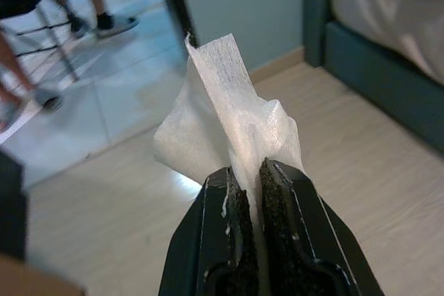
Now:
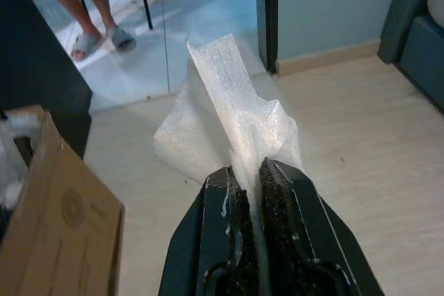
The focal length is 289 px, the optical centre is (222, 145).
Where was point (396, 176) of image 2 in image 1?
[351, 179]
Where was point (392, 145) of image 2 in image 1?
[339, 148]
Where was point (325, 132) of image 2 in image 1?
hidden
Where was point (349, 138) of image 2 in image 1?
hidden
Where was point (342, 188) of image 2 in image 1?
hidden
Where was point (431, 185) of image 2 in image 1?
[383, 179]
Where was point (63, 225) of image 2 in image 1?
out of view
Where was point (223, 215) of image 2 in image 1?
on the gripper
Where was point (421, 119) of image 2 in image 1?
[358, 116]
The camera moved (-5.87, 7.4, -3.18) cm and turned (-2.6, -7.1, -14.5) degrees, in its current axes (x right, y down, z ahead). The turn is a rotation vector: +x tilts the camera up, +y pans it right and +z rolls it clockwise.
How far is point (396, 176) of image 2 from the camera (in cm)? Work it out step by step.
Match in image 1: (351, 179)
Lens distortion: small
Corrected for the turn = (351, 179) rotated by (2.6, 7.1, 14.5) degrees = (383, 205)
Disparity in y = 205 - 176 = 29 px
Pixels from centre = 205 - 145 = 60 px
Depth = (focal length × move down - pixels from centre × move ahead) / disparity = (289 × 7.4 - 60 × (-3.18)) / 29 = (2138.6 - (-190.8)) / 29 = 2329.4 / 29 = 80.3 cm
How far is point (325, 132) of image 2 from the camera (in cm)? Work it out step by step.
Match in image 1: hidden, so can't triangulate
Depth by eye ≈ 92.3 cm
